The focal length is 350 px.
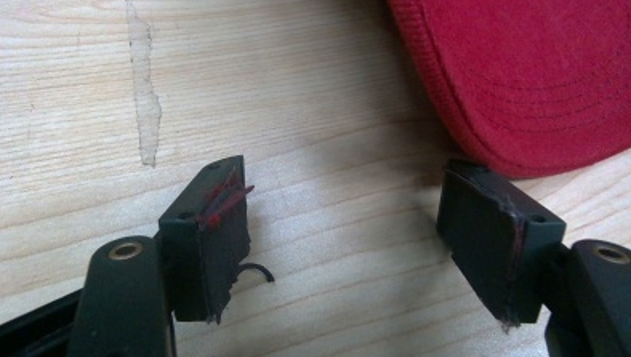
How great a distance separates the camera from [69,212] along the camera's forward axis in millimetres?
109

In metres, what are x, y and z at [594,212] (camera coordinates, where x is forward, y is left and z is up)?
(0.112, -0.090, -0.011)

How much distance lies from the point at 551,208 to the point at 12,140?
7.26 inches

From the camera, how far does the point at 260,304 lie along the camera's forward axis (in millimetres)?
95

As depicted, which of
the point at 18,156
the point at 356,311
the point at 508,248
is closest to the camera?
the point at 508,248

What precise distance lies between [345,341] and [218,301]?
0.123ft

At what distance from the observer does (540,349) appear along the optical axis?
0.094 m

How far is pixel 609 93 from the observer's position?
5.02 inches

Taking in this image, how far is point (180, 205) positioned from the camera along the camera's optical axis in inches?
2.82

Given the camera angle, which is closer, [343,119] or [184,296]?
[184,296]

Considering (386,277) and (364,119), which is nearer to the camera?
(386,277)

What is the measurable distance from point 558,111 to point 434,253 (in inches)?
2.82

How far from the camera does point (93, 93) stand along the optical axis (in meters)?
0.130

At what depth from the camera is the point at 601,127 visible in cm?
12.1

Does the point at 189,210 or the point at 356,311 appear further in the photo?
the point at 356,311

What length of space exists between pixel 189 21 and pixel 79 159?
0.246ft

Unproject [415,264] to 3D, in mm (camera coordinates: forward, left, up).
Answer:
(101, -29, -25)

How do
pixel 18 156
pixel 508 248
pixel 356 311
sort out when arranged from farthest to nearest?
pixel 18 156 > pixel 356 311 > pixel 508 248

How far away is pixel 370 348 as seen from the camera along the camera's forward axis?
9.2cm

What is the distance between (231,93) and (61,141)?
6.2 cm

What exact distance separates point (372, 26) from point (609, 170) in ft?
0.343

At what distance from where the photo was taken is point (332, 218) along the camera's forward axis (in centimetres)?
10.8

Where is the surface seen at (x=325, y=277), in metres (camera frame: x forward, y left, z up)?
(0.100, -0.003, -0.028)
